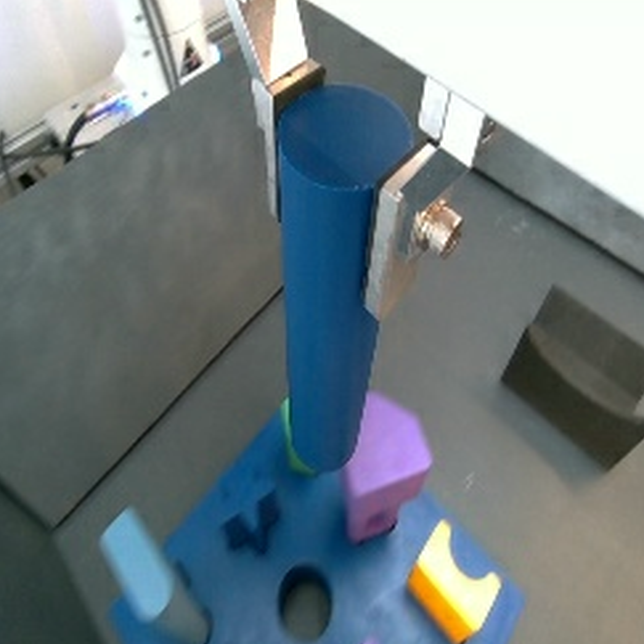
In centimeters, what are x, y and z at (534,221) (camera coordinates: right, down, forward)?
(29.7, -10.6, 58.8)

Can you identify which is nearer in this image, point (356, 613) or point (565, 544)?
point (356, 613)

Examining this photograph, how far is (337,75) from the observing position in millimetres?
564

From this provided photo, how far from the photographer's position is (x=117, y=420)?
16.30 inches

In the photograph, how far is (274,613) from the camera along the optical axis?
0.313m

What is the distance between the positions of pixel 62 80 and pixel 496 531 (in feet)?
3.126

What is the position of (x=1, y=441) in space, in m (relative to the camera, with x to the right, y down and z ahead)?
(-0.287, 0.080, 0.359)

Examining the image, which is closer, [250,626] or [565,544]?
[250,626]

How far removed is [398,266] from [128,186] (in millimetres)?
373

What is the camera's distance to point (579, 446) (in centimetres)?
42.9

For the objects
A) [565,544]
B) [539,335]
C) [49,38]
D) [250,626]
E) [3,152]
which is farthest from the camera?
[49,38]

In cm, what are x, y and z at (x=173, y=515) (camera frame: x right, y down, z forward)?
(-14.4, 14.0, 39.5)

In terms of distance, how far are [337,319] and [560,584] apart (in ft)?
1.144

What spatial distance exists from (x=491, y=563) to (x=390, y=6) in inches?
13.21

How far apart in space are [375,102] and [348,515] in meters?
0.230

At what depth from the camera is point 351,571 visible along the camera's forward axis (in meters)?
0.327

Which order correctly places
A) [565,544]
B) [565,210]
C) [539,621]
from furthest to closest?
[565,210], [565,544], [539,621]

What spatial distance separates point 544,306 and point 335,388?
15.83 inches

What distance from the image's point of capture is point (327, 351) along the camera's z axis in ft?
0.532

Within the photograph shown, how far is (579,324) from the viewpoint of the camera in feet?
1.550

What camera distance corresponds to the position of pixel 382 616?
1.023 feet

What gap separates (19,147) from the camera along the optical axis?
2.301 ft

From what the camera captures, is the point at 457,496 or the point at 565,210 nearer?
the point at 457,496
